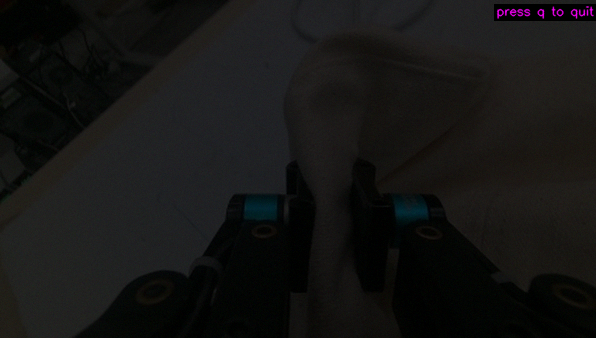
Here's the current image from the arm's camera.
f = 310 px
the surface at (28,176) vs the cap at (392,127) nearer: the cap at (392,127)
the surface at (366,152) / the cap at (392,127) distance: 1.8 cm
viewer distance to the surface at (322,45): 14.3 cm
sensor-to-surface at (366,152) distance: 15.7 cm
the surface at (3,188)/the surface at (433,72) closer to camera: the surface at (433,72)
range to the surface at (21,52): 128.6 cm
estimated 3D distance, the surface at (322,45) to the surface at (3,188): 153.7 cm
